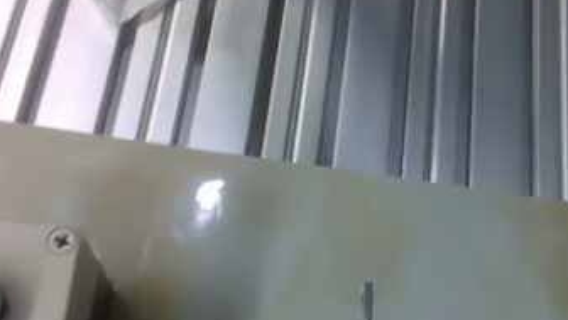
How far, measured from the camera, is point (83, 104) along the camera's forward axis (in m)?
0.428

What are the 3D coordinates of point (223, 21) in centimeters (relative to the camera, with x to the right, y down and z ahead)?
(-3.4, -8.1, 45.5)

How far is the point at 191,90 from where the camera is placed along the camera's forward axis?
0.438 meters

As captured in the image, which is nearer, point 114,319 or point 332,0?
point 114,319

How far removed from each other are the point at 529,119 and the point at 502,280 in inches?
4.06

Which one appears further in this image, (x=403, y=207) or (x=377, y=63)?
(x=377, y=63)

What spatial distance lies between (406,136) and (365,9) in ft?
0.286

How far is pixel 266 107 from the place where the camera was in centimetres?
43.5

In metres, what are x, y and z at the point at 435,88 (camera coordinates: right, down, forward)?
(0.090, -0.042, 0.447)

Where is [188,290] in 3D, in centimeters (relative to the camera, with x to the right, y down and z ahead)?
(-4.7, 6.5, 38.8)

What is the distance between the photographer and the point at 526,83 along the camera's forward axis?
0.451m

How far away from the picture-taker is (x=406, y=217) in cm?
41.0

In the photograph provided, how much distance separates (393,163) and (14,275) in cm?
20.7

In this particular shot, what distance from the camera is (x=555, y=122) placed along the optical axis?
1.452 feet

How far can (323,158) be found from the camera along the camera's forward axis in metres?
0.425

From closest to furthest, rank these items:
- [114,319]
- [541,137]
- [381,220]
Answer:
[114,319], [381,220], [541,137]

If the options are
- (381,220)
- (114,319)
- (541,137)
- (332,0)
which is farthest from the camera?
(332,0)

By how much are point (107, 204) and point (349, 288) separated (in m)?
0.131

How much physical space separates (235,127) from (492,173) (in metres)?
0.147

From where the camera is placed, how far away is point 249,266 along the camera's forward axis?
395 millimetres

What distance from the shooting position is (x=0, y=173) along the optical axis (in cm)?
40.8

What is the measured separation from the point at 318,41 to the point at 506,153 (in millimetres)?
129

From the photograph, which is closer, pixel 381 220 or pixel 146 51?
pixel 381 220
